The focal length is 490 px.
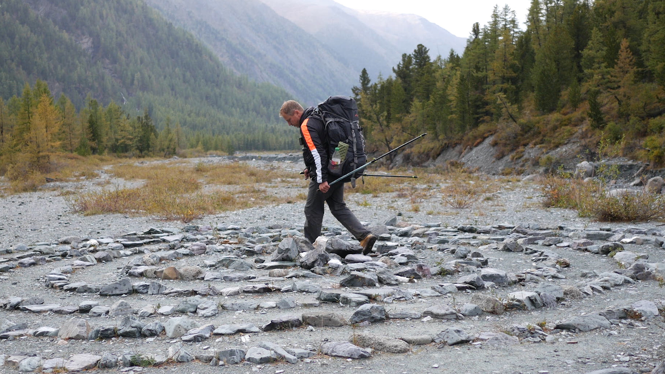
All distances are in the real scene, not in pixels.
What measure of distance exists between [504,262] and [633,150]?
34901mm

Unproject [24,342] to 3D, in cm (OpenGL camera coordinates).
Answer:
(-394, -199, -580)

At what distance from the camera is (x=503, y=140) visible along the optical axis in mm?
58152

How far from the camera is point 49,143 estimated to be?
4692cm

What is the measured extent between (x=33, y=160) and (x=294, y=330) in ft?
154

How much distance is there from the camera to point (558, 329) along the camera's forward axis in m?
6.04

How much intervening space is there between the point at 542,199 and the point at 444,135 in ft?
170

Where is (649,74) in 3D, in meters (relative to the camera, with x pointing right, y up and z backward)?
(30.05, 10.59, -50.93)

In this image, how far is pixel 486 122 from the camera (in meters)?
66.5

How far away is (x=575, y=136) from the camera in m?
49.0

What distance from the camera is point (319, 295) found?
7430 millimetres

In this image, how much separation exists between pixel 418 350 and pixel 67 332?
14.5 feet

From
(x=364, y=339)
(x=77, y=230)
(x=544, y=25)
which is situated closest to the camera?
(x=364, y=339)

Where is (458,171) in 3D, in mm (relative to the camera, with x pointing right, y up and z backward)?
(12278, 1457, -50264)

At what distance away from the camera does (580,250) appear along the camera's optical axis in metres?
11.1

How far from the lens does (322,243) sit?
433 inches

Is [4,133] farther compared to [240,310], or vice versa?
[4,133]

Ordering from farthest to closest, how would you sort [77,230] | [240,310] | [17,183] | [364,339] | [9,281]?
[17,183]
[77,230]
[9,281]
[240,310]
[364,339]

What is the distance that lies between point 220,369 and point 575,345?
378 cm

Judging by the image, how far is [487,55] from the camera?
235 feet

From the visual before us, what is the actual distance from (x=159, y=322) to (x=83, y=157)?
7920 cm

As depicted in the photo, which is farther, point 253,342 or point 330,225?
point 330,225

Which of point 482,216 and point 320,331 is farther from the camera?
point 482,216
